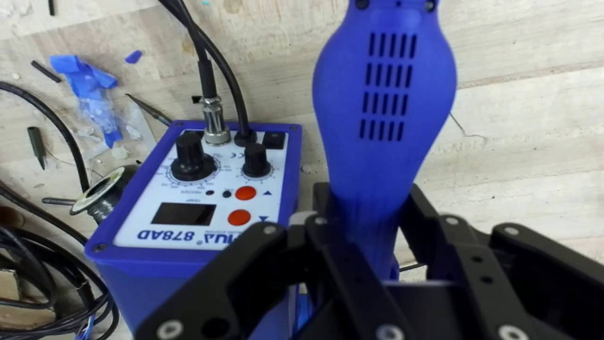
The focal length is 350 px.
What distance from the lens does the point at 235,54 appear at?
0.240 m

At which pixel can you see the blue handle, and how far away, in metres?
(384, 94), 0.124 metres

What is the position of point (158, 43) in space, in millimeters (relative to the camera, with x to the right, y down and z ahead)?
(-100, -88, 239)

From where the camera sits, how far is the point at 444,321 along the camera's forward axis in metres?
0.084

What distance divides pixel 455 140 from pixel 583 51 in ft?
0.315

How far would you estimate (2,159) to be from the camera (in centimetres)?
30.3

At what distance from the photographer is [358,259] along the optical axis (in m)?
0.097

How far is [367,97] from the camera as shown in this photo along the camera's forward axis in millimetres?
126

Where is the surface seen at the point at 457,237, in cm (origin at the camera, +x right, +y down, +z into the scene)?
(5.2, 2.3, 11.8)

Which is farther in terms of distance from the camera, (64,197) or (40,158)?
(64,197)

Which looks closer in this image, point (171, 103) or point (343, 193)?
point (343, 193)

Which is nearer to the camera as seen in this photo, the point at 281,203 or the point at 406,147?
the point at 406,147

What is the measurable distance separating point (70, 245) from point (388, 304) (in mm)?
388

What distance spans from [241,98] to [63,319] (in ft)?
1.157

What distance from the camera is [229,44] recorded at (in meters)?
0.236

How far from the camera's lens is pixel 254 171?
212 mm

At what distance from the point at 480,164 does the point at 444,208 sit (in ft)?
0.168

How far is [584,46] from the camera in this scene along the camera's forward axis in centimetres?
22.8
